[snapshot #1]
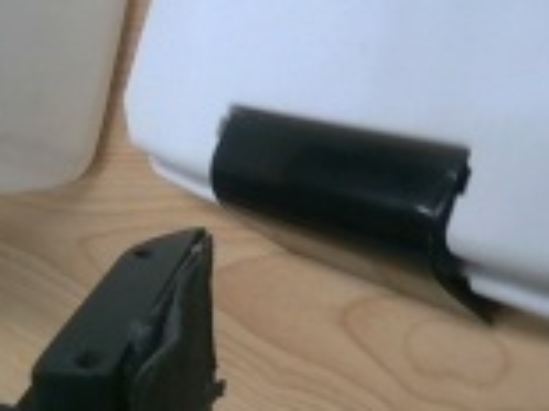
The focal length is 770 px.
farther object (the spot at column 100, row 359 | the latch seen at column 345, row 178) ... latch seen at column 345, row 178
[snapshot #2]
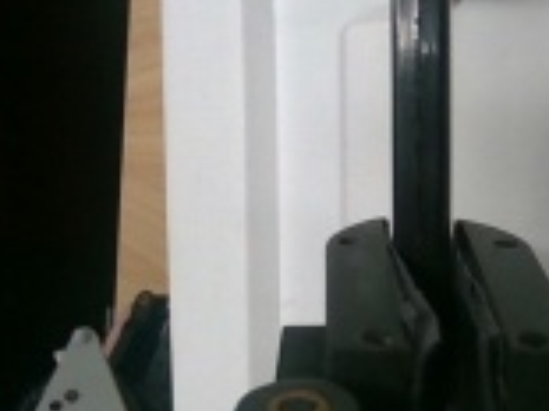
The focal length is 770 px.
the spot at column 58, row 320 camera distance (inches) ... 46
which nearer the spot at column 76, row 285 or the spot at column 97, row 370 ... spot at column 97, row 370
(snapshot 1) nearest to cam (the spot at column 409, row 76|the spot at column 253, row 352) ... spot at column 409, row 76
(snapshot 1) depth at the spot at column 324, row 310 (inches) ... 7
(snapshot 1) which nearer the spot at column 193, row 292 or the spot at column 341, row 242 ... spot at column 193, row 292
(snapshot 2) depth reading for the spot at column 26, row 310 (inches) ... 45
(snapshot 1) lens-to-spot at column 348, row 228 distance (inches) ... 6
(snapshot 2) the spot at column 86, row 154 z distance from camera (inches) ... 47
